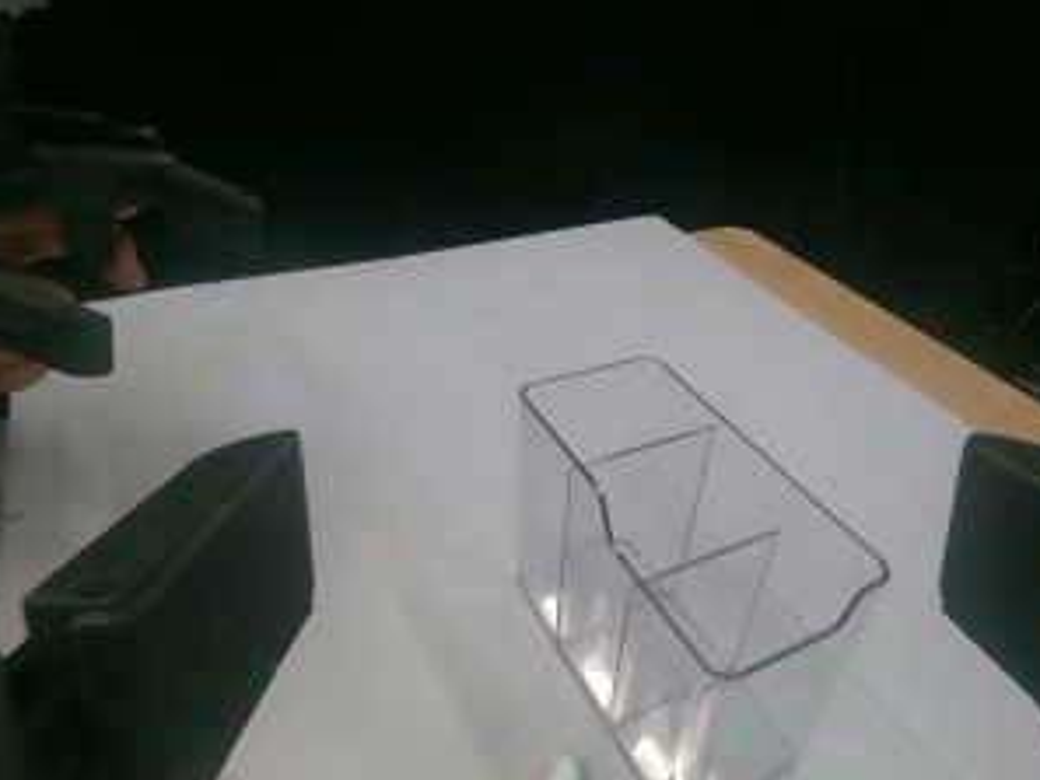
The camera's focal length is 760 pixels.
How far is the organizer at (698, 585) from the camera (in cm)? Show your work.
True size ≈ 15.4 cm
Edge pixels: (575, 373), (805, 745)
Apparent size = √((805 - 575)² + (745 - 373)²) = 437 px
Depth = focal length · true size / apparent size = 760 · 15.4 / 437 = 26.8 cm
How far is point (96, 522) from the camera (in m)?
0.350
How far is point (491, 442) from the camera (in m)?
0.417
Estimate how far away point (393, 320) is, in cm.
51.6
